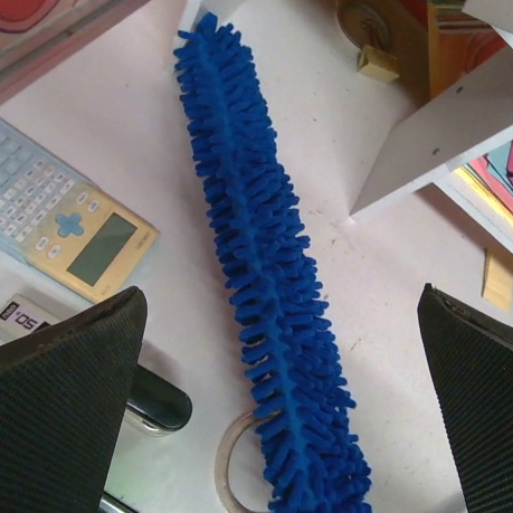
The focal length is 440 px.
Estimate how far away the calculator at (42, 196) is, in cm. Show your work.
True span: about 8.1 cm
Edge pixels: (6, 251), (65, 164)
Apparent span = sqrt((65 - 6)^2 + (251 - 164)^2) = 105 px
Distance from the camera = focal length * true span / apparent span = 440 * 8.1 / 105 = 33.9 cm
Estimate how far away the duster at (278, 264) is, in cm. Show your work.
True span: about 7.3 cm
Edge pixels: (224, 276), (312, 257)
Apparent span = sqrt((312 - 224)^2 + (276 - 257)^2) = 90 px
Distance from the camera = focal length * true span / apparent span = 440 * 7.3 / 90 = 35.7 cm
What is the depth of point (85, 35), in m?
0.41
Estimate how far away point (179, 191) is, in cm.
40.2
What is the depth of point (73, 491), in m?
0.10
